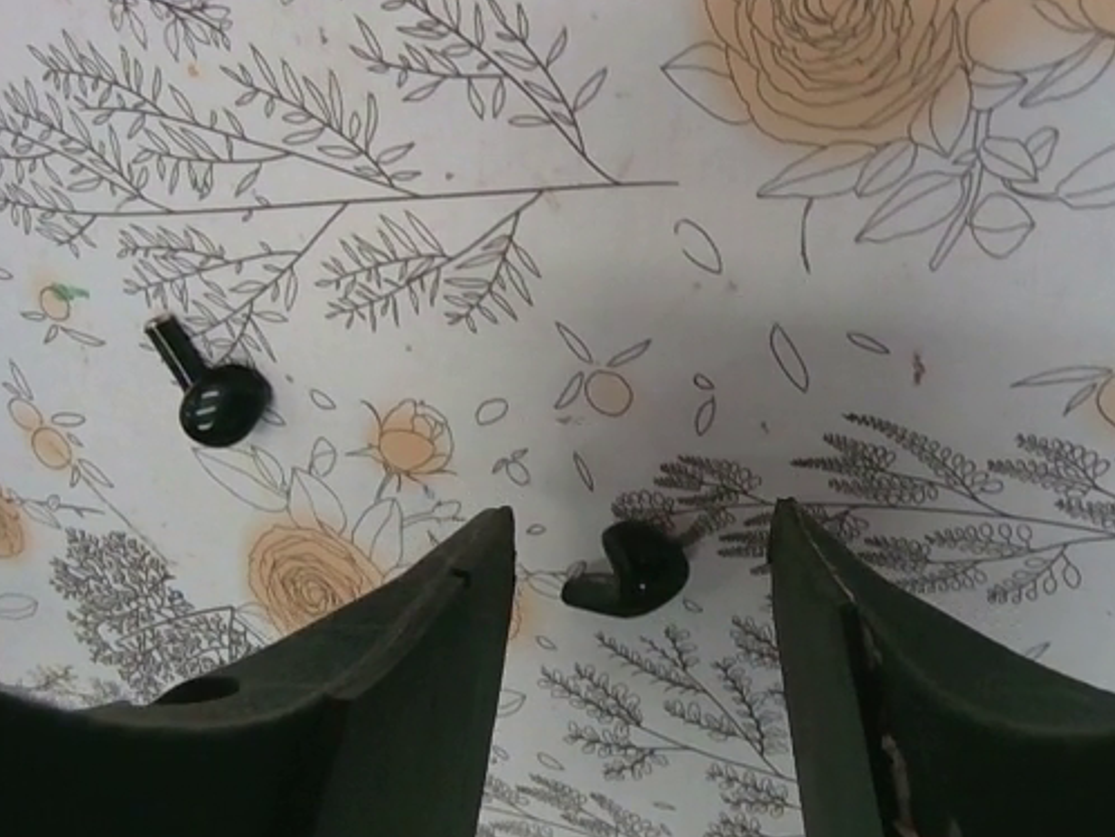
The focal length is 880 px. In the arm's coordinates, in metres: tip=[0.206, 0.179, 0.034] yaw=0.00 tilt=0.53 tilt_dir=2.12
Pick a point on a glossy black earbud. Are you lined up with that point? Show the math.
Glossy black earbud: pixel (645, 574)
Spot straight below the gripper: (677, 469)
Offset right in the picture ≈ -0.004 m
Offset up in the picture ≈ -0.020 m
Picture right, in the arm's axes = (cos(yaw), sin(yaw)) = (cos(0.00), sin(0.00)) = (1.000, 0.000)
Picture up, in the arm's axes = (-sin(yaw), cos(yaw)) = (0.000, 1.000)
Move = offset right × picture right + offset up × picture up = -0.004 × (1.000, 0.000) + (-0.020) × (0.000, 1.000) = (-0.004, -0.020) m
New position = tip + move = (0.206, 0.179) + (-0.004, -0.020) = (0.202, 0.159) m
Length of the move = √((-0.004)² + (-0.020)²) = 0.02040 m
Lined up (within 0.02 m)? 0.02040 ≥ 0.02, so no
